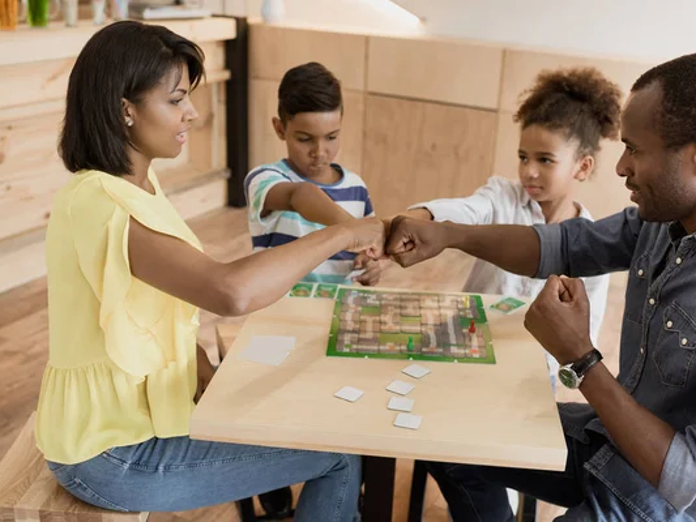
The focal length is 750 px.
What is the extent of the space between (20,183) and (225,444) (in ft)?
7.94

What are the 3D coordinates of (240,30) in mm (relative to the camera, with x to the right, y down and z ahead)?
(-601, -1294, 4240)

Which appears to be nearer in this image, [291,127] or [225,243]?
[291,127]

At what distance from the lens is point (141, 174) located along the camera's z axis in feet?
5.02

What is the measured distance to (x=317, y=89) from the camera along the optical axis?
2.11m

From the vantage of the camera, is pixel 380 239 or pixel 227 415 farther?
pixel 380 239

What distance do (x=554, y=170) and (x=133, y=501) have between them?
1.33 m

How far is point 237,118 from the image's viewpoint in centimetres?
440

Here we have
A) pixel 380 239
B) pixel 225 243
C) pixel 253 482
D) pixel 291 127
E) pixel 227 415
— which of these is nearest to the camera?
pixel 227 415

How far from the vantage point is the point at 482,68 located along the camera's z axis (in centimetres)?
373

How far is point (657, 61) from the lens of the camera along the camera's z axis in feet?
11.3

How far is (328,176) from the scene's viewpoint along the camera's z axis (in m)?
2.20

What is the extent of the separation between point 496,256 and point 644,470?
2.31 ft

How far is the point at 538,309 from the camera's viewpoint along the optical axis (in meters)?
1.37

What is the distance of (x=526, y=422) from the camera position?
4.12 ft

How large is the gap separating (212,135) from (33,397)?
2.23 m

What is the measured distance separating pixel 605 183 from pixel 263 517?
7.72ft

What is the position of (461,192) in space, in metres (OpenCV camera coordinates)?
(0.60, -0.36, 3.96)

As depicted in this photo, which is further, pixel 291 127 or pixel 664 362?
pixel 291 127

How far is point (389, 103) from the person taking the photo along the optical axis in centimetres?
402

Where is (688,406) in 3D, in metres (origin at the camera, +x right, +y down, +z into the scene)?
(0.60, 0.26, 1.31)

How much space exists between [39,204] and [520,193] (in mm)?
2404

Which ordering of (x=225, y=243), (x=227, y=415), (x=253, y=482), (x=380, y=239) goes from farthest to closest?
(x=225, y=243) > (x=380, y=239) > (x=253, y=482) > (x=227, y=415)
